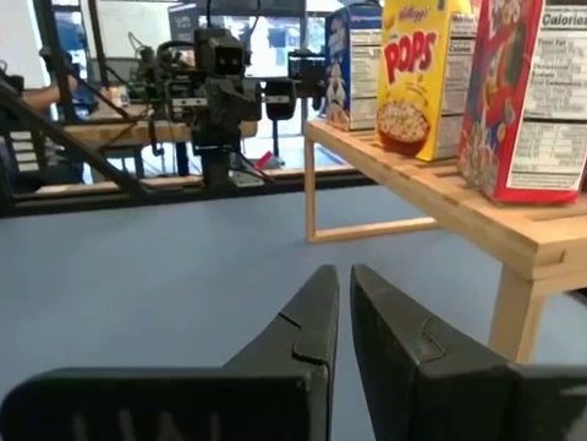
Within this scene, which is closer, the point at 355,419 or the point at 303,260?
the point at 355,419

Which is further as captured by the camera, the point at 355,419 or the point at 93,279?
the point at 93,279

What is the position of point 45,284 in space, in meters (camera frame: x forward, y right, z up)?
(0.441, -0.268, -0.070)

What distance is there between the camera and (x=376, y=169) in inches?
11.62

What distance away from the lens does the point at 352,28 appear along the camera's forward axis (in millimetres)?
417

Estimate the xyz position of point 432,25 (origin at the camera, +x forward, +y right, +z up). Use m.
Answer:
(0.261, 0.094, 0.132)

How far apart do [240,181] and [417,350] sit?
709 millimetres

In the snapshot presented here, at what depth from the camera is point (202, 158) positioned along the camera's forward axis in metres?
0.730

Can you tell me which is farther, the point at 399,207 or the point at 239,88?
the point at 399,207

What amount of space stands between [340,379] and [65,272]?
1.120 feet

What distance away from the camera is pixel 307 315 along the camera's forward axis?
7.5cm

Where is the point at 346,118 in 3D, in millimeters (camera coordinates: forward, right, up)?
(431, 59, 112)

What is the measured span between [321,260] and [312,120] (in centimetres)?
17.6

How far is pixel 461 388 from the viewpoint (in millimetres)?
43

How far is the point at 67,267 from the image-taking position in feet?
1.563

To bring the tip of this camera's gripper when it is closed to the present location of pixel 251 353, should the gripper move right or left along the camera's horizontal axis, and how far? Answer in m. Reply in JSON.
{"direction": "left", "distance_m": 0.022}

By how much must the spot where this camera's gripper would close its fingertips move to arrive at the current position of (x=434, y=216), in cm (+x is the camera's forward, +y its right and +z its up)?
(10.9, 6.3, 2.0)

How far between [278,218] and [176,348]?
0.321 metres

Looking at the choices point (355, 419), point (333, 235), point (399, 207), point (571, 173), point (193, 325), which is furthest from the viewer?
point (399, 207)

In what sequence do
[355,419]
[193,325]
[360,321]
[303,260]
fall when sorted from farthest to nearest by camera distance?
[303,260] > [193,325] > [355,419] > [360,321]

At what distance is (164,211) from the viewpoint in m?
0.662

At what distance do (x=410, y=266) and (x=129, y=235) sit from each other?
38.6 centimetres

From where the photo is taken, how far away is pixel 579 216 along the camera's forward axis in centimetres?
17.9

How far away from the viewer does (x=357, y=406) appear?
0.296 meters

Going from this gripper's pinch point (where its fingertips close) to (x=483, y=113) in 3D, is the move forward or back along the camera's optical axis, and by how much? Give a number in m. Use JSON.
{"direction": "forward", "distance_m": 0.100}

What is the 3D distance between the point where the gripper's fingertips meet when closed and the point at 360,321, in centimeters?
2.2

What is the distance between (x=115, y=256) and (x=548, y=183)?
0.475m
